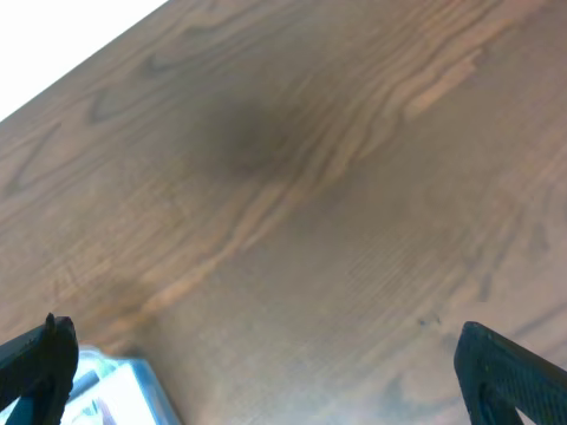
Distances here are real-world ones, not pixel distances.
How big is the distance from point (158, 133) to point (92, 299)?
0.664 feet

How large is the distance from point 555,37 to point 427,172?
0.694 ft

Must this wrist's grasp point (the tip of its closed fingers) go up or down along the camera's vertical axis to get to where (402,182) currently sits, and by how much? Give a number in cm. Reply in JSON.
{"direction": "up", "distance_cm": 6.5}

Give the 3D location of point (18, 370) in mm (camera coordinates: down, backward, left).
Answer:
(30, -71, 51)

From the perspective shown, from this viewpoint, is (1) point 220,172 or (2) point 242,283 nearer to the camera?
(2) point 242,283

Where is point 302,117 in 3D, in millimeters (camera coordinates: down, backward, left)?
(-107, -433, -22)

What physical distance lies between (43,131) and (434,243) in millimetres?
484

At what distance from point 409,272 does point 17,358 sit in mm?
346

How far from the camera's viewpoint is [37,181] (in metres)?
0.46

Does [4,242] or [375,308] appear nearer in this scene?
[375,308]

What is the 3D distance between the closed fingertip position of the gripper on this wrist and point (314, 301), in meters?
0.28

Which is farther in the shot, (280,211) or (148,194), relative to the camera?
(148,194)

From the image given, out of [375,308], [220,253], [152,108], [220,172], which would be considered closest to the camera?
[375,308]

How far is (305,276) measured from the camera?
0.38 m

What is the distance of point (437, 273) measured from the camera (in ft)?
1.21

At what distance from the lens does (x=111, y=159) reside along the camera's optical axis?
451 mm

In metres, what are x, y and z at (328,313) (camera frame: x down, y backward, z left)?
(0.096, -0.369, -0.043)

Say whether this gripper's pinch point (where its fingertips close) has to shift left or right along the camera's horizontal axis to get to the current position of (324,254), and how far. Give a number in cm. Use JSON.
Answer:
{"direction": "right", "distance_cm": 4.5}

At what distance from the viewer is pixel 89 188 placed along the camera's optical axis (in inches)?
17.46

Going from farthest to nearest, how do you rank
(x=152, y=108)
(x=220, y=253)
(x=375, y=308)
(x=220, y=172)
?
(x=152, y=108), (x=220, y=172), (x=220, y=253), (x=375, y=308)

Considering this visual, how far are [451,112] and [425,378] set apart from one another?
0.876ft

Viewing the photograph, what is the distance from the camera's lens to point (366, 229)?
0.39 meters

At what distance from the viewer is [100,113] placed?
0.47 meters

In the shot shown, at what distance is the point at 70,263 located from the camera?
16.49 inches

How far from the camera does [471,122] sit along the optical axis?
0.41 meters

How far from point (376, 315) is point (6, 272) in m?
0.41

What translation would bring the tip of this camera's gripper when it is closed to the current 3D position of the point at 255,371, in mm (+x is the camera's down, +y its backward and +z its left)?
(116, -267, 22)
